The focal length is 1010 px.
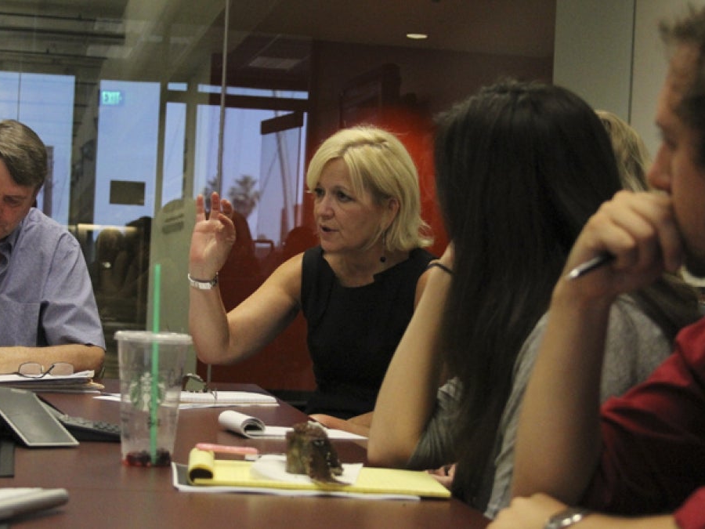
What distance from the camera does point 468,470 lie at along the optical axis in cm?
144

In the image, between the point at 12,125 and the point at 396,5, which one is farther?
the point at 396,5

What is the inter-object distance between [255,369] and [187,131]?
3.97ft

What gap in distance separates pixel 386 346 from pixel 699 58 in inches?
74.6

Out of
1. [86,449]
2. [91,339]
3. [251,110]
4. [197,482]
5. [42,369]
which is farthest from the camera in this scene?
[251,110]

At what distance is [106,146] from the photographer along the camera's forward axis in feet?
16.1

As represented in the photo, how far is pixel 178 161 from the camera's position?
195 inches

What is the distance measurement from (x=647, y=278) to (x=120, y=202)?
4111mm

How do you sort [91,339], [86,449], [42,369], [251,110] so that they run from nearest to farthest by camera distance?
1. [86,449]
2. [42,369]
3. [91,339]
4. [251,110]

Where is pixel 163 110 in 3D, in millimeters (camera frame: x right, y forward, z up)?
(-935, 4983, 759)

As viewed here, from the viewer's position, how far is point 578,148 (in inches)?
58.5

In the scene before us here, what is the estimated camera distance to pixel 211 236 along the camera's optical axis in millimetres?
2856

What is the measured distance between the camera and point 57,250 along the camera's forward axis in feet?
10.2

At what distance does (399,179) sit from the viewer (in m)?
3.02

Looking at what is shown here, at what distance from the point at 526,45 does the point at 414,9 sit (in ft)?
2.04

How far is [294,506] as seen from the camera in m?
1.18

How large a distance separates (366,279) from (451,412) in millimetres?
1326

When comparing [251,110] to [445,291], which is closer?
[445,291]

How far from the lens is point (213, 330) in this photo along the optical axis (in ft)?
9.68

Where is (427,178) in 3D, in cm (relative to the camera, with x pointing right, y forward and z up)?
(36, 487, 41)

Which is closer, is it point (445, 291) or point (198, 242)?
point (445, 291)

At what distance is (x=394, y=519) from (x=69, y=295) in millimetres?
2115

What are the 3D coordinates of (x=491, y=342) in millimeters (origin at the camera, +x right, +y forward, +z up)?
(202, 1474, -113)
